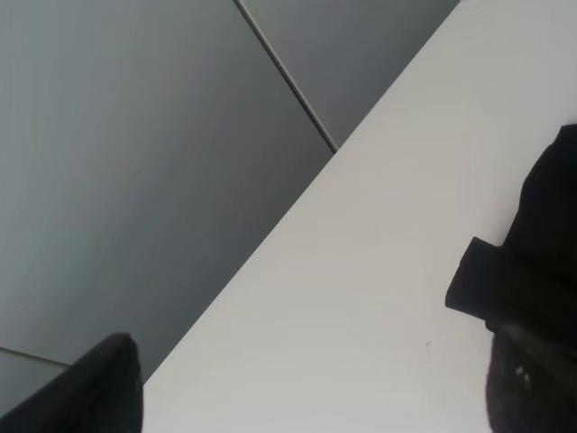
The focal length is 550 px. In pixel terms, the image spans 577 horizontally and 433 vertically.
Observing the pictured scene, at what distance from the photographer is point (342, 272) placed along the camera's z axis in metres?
0.448

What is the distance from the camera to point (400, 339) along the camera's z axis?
16.08 inches

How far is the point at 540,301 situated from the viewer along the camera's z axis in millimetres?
372

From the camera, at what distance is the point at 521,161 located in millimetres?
432

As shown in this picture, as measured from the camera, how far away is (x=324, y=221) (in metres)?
0.481

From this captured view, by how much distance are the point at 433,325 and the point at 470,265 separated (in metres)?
0.052

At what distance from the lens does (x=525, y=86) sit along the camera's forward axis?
1.502ft

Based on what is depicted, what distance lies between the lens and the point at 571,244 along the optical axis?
0.371m

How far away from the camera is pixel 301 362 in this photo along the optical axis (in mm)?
432

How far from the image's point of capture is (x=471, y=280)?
396mm

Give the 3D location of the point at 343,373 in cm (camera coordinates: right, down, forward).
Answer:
(4.2, 12.1, 41.5)

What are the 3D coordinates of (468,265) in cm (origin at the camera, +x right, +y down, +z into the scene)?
(13.2, 3.8, 40.1)

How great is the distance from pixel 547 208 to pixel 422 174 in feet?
0.353

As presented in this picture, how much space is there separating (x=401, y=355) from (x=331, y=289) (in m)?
0.077

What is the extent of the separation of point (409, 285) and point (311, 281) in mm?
82

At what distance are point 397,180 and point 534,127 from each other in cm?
11.4

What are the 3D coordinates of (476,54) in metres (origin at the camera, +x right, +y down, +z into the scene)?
(0.168, -0.142, 0.493)

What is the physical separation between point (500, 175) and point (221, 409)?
0.291 m
